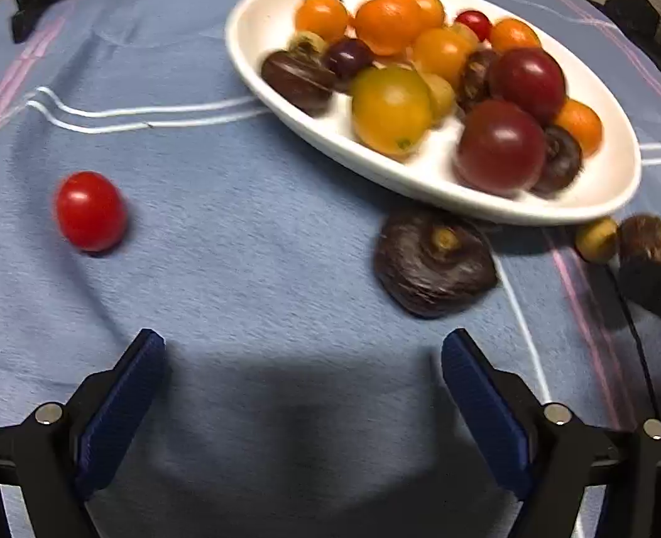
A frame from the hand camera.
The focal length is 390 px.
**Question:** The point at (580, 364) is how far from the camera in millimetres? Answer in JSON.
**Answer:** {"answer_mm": 135}

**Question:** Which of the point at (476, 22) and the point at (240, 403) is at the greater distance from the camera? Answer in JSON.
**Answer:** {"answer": "point at (476, 22)"}

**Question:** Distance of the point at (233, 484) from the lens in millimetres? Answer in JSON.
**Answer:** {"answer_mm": 100}

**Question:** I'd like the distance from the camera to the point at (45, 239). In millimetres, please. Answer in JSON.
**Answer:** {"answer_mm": 121}

